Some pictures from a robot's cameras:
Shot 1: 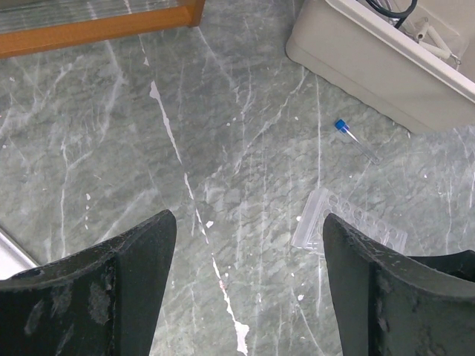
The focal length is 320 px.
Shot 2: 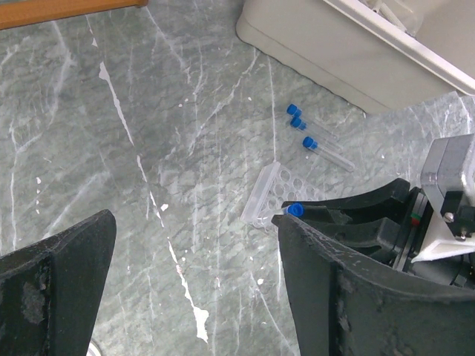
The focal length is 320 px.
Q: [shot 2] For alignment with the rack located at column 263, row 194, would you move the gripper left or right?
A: Right
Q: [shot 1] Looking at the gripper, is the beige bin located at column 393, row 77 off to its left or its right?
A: Right
